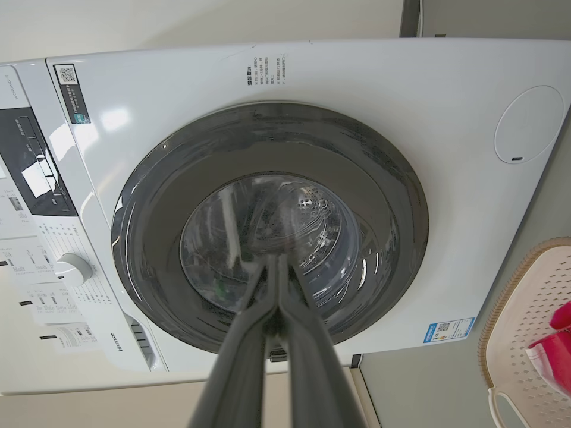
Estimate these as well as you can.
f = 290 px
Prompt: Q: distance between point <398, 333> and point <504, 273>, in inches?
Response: 10.0

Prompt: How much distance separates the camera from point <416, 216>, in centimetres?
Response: 46.0

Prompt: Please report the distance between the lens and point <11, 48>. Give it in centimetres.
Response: 82.2

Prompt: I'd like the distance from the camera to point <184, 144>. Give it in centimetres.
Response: 36.8

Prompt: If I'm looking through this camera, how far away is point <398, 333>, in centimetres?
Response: 65.0

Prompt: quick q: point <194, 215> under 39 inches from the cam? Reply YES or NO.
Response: YES

